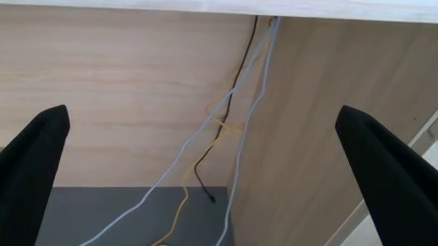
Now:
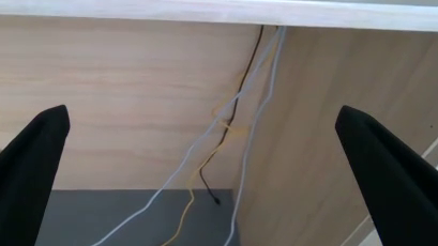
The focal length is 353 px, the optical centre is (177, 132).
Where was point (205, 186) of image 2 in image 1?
[199, 184]
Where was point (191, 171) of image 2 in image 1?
[185, 169]
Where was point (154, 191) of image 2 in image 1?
[148, 189]
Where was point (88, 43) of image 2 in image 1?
[82, 39]
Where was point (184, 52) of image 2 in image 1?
[178, 49]
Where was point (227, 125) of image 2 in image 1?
[221, 123]
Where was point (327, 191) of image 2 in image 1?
[317, 186]
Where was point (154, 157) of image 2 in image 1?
[149, 154]
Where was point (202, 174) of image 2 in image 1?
[197, 172]
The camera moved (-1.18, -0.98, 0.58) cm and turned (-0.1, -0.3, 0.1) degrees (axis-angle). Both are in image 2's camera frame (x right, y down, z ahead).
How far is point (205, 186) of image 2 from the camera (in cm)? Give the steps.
In image 1: (199, 184)
Lens distortion: small
Corrected for the turn = (199, 184) rotated by (0.1, 0.3, -0.1) degrees = (201, 183)
Disparity in x = 201 - 205 = -4 px, too small to triangulate
Estimated depth ≈ 120.7 cm
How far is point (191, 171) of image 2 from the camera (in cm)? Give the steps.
In image 1: (185, 169)
Lens distortion: small
Corrected for the turn = (185, 169) rotated by (0.1, 0.3, -0.1) degrees = (187, 168)
Disparity in x = 187 - 191 = -4 px, too small to triangulate
Estimated depth ≈ 114.6 cm
